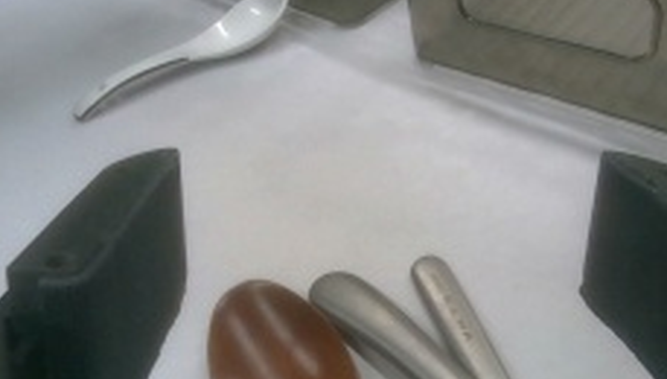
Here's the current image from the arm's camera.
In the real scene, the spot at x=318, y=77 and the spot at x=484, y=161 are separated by 107 mm, point to point.
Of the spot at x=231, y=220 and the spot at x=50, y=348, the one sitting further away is the spot at x=231, y=220.
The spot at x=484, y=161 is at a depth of 260 mm.
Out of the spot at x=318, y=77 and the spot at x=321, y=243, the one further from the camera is the spot at x=318, y=77.
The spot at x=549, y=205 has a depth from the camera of 239 mm.
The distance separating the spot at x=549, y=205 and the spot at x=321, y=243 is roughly 87 mm.
